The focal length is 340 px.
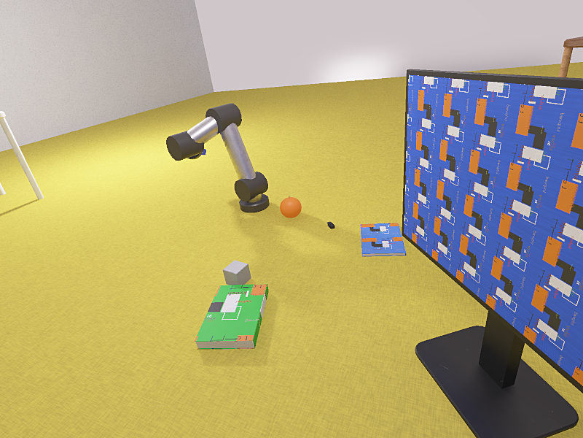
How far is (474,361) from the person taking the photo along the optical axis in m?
0.639

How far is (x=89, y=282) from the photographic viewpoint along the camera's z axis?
3.469ft

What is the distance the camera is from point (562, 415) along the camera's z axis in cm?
53.6

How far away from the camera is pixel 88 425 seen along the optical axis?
631mm

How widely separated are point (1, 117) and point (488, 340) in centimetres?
216.7

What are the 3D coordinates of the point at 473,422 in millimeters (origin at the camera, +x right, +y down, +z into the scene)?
(289, 323, 543)

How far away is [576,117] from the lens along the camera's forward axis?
359mm

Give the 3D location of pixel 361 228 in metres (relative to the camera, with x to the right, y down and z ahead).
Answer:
(0.233, 0.033, 1.128)

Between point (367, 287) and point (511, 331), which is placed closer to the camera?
point (511, 331)

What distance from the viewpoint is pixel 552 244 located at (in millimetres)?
419

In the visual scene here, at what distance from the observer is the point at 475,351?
658mm

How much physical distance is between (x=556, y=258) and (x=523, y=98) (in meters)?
0.199

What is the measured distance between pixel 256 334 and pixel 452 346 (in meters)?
0.408

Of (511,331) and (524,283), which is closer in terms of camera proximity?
(524,283)

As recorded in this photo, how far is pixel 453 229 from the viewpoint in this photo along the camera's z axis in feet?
1.979

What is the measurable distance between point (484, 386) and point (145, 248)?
1070 millimetres

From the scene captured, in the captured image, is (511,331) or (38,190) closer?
(511,331)
